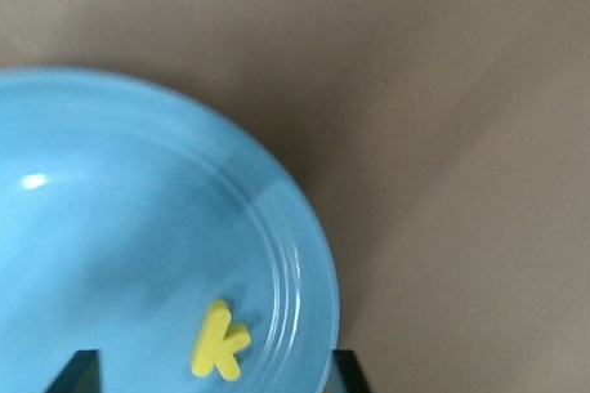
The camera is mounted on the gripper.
Sideways move to line up with the blue plate at (x=26, y=239), please.
Left 3 in
Question for the scene: gripper goes 0.5 in ahead in its facing direction — is the blue plate at (x=26, y=239) still beyond it?
Yes
